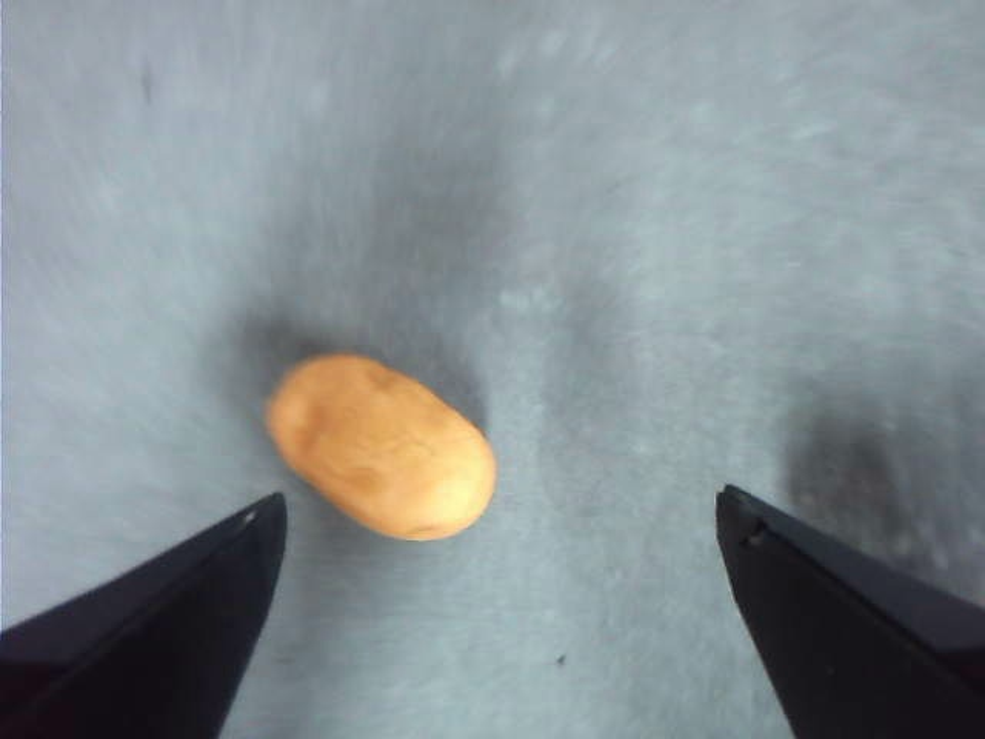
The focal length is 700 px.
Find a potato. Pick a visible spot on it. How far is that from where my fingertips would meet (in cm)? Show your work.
Where the fingertips would meet: pixel (503, 512), depth ~ 13.3 cm
Potato: pixel (387, 447), depth ~ 26.4 cm
Ahead = object depth - fingertip depth = 26.4 - 13.3 = 13.1 cm
Right of the fingertips ~ -4.4 cm
Down from the fingertips ~ 0.2 cm
Straight-line distance = sqrt(ahead**2 + right**2 + down**2) = sqrt(13.1**2 + (-4.4)**2 + 0.2**2) = 13.8 cm
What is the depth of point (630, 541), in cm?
33.8
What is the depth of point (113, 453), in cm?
29.2
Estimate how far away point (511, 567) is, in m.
0.32
